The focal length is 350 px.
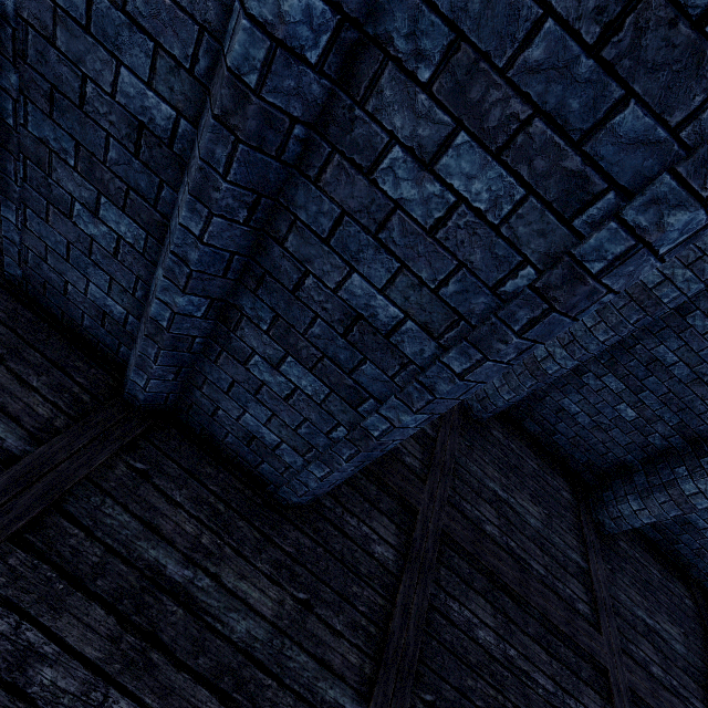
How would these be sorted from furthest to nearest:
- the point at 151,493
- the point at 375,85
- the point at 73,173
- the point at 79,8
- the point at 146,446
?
the point at 146,446, the point at 151,493, the point at 73,173, the point at 79,8, the point at 375,85

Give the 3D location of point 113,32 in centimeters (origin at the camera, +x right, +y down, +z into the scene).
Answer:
(-112, -150, 165)

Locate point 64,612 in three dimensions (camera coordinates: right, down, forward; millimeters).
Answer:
(-1685, 1505, 2062)

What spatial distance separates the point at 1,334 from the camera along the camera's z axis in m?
2.72

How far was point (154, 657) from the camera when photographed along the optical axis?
216cm

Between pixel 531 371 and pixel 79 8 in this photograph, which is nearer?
pixel 79 8

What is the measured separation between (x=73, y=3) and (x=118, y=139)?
1.79 feet

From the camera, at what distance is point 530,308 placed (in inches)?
62.3

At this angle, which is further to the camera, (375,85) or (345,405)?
(345,405)

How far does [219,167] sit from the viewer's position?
160 cm

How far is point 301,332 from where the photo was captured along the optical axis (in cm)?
213

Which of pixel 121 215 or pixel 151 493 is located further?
pixel 151 493

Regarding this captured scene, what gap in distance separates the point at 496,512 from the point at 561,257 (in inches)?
169

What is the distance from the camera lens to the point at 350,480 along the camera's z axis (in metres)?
3.73

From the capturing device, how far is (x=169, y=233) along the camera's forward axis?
79.4 inches

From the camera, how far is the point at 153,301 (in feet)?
7.28

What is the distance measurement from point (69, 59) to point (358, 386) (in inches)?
90.0

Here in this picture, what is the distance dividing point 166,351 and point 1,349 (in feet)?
4.53

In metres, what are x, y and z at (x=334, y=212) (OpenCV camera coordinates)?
(-0.09, -0.68, 1.70)

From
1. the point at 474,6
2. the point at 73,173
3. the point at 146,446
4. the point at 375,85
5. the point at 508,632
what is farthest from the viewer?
the point at 508,632

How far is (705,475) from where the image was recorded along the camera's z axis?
16.8 ft

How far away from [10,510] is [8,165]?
221 cm

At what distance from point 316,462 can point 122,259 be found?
197cm
